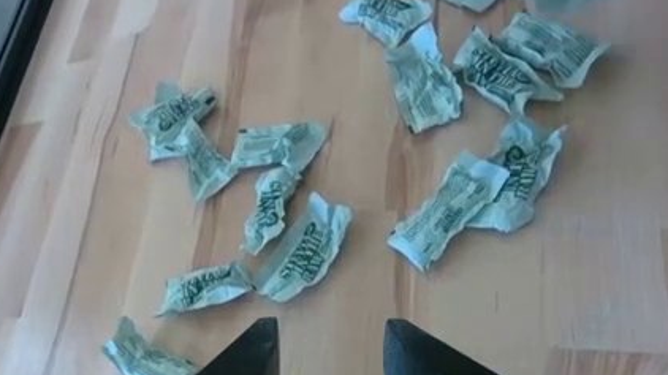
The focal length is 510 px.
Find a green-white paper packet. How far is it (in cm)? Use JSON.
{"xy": [298, 265], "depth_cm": 25.2}
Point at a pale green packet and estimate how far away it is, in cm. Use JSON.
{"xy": [529, 146], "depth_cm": 22.3}
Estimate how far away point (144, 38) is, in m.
0.39
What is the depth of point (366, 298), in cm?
23.6
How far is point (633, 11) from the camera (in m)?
0.23
